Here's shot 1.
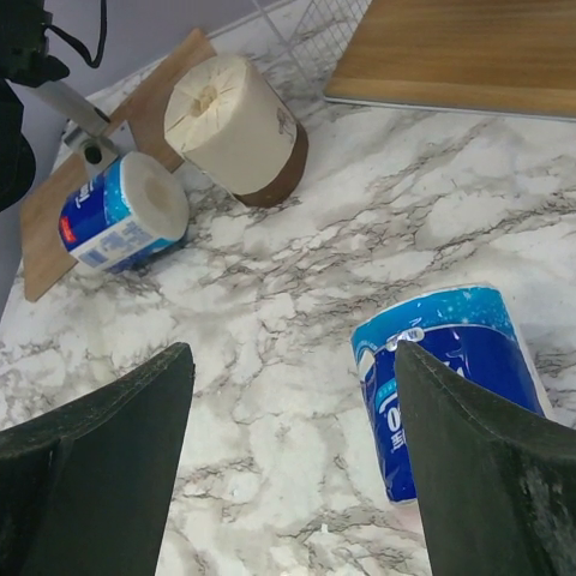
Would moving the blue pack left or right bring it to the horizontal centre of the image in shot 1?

left

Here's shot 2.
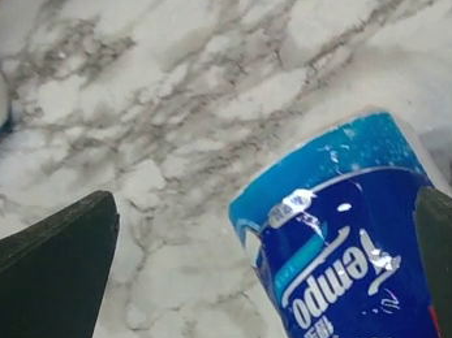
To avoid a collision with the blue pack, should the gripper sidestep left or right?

left

